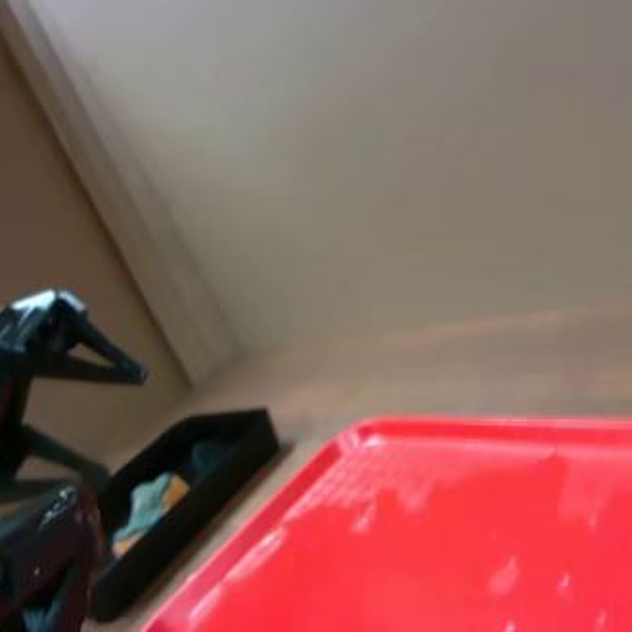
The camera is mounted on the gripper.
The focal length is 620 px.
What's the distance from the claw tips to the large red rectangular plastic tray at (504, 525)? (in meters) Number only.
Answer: 0.36
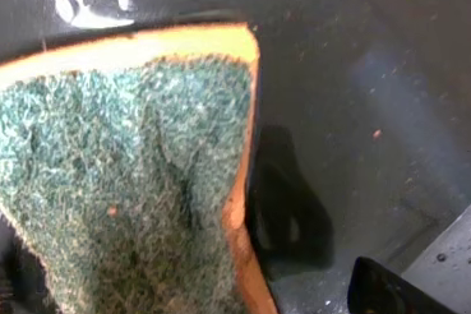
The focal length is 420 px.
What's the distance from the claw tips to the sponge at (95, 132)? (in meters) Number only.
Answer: 0.05
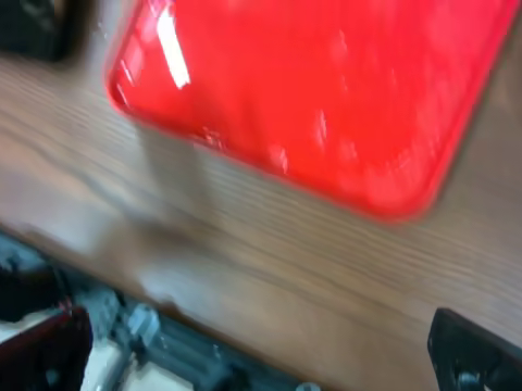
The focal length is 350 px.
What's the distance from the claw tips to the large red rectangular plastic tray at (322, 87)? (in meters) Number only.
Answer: 0.35
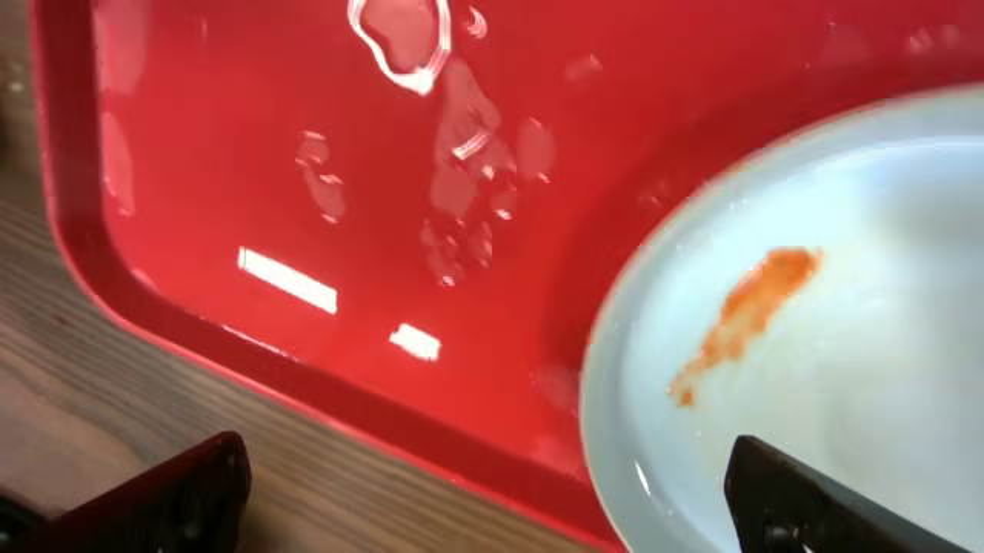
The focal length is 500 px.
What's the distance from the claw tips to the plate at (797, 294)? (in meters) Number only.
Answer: 0.11
